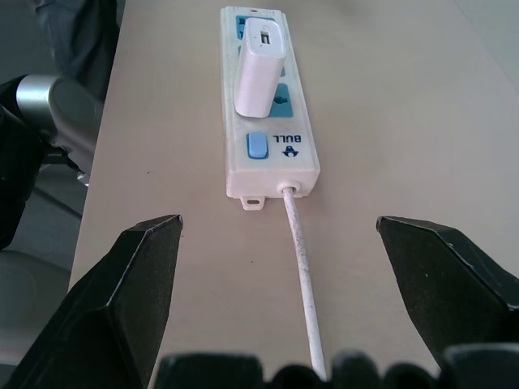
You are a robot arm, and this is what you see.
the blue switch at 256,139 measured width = 0.01 metres.
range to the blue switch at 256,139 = 0.19 metres.
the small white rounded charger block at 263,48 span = 0.06 metres.
